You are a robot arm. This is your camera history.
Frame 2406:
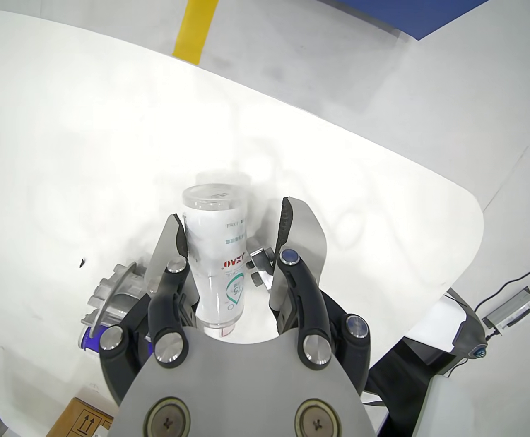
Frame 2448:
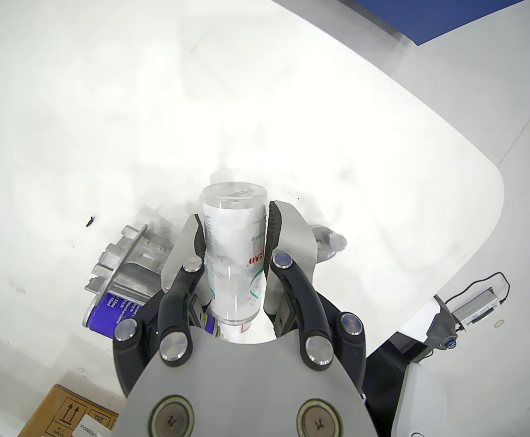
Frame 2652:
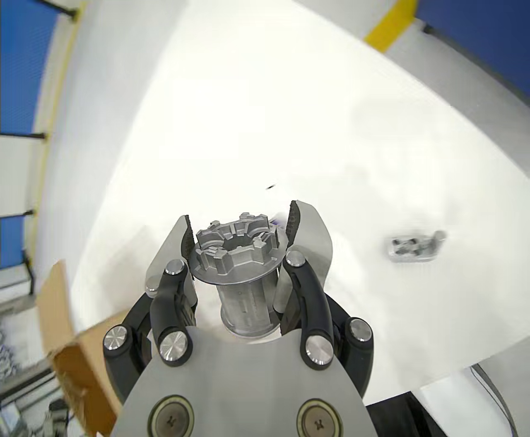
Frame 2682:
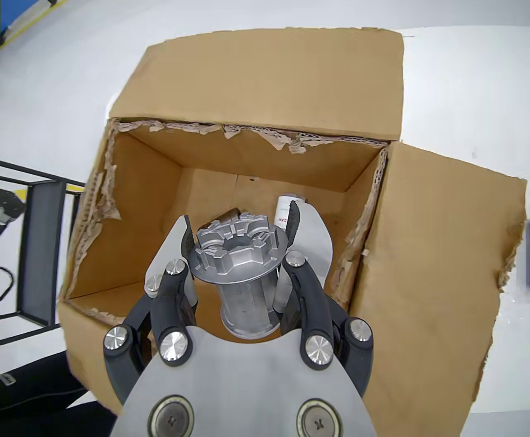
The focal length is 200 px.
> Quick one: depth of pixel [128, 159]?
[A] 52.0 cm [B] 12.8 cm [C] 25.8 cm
[C]
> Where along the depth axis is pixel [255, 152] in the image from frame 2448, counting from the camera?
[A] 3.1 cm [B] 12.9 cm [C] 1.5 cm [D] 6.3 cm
[B]
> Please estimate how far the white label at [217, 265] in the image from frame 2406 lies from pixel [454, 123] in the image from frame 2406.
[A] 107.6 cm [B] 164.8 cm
[A]
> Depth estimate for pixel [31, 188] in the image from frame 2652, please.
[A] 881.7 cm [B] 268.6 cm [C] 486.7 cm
[B]
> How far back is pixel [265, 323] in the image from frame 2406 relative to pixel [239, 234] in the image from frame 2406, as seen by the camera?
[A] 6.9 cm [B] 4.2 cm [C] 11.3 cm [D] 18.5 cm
[A]
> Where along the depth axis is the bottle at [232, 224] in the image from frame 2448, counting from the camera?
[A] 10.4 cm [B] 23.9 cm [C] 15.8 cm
[A]
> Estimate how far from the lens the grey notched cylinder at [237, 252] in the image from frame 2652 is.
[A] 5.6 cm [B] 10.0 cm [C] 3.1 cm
[B]
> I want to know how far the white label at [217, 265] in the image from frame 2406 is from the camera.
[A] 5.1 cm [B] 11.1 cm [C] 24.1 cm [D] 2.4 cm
[B]
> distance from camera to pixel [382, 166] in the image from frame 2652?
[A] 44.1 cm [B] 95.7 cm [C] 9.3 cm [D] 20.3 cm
[D]
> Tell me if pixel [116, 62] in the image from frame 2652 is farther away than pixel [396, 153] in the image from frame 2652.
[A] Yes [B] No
[A]
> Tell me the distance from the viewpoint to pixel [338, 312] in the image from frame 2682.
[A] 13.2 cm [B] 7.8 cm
[B]
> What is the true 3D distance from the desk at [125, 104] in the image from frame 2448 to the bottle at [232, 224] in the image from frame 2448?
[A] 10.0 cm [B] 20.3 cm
[A]
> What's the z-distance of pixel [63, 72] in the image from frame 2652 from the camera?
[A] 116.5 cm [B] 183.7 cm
[B]
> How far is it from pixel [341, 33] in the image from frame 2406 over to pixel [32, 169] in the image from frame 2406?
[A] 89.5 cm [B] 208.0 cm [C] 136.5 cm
[A]
